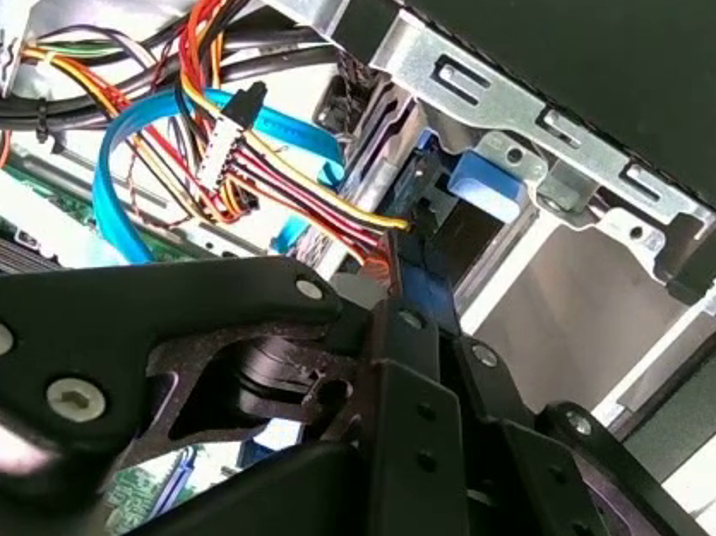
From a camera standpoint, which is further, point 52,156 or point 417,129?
point 52,156

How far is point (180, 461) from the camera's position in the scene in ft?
1.221

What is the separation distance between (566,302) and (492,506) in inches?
6.97

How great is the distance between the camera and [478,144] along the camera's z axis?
15.1cm

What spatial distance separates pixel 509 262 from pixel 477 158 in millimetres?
29

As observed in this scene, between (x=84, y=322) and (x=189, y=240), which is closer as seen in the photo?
(x=84, y=322)

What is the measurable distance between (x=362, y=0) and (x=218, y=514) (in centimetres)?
9.8

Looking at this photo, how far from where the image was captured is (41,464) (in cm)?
6.5

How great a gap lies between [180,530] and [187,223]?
0.263 metres

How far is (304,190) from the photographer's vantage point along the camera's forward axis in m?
0.157

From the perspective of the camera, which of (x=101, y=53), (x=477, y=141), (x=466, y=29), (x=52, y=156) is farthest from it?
(x=52, y=156)

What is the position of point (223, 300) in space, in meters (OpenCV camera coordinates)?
(-0.020, 0.005, 0.099)

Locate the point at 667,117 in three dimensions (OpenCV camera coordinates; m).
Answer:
(0.060, -0.029, 0.134)

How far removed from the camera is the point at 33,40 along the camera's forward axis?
265 mm

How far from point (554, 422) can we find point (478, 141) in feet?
0.211

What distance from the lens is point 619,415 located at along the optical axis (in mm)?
172

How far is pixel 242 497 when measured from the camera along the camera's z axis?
0.074 m

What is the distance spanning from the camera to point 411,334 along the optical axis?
0.392ft

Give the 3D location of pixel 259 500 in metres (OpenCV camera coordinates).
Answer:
(-0.011, 0.026, 0.074)

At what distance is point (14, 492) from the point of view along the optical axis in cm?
6.7

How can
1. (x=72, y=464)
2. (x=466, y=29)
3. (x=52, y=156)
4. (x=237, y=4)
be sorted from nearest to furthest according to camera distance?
(x=72, y=464) < (x=466, y=29) < (x=237, y=4) < (x=52, y=156)

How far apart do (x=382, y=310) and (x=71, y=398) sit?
0.063 metres
